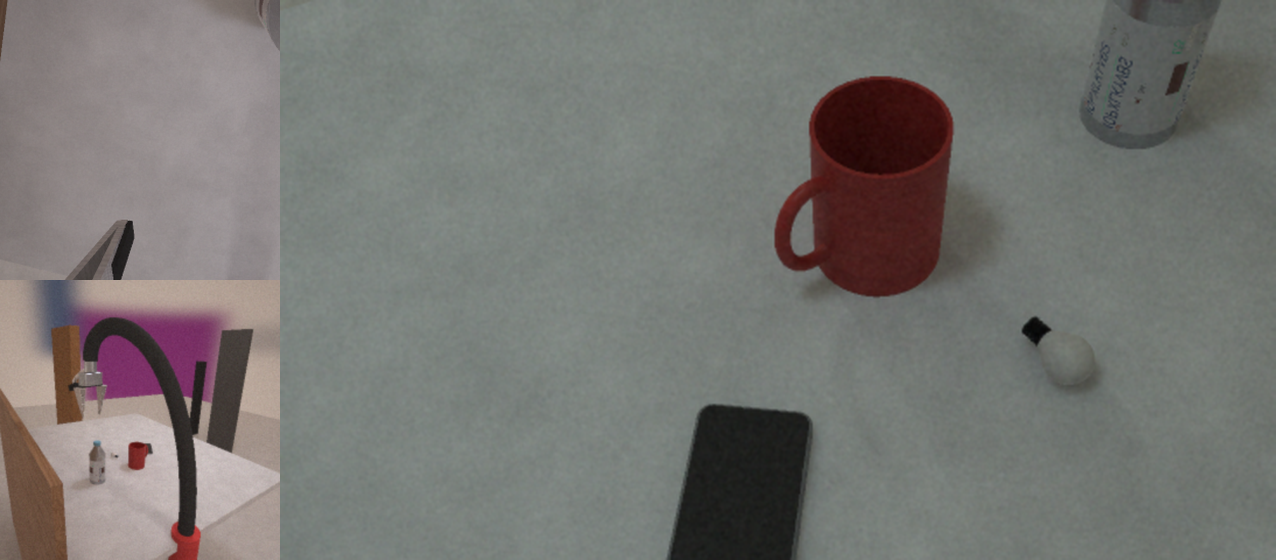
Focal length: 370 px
The range from the camera to the surface at x=5, y=35 is 42.8 cm.
The distance from the camera to the surface at x=27, y=24 is 41.7 cm.
Comparing the surface at x=190, y=141 with the surface at x=221, y=260, the nearer to the camera is the surface at x=190, y=141.
The surface at x=99, y=198 is at a depth of 50.1 cm.
As far as I can tell, the surface at x=106, y=173 is 48.2 cm from the camera.
From the surface at x=190, y=141 to the surface at x=27, y=24 it is 21.6 cm.
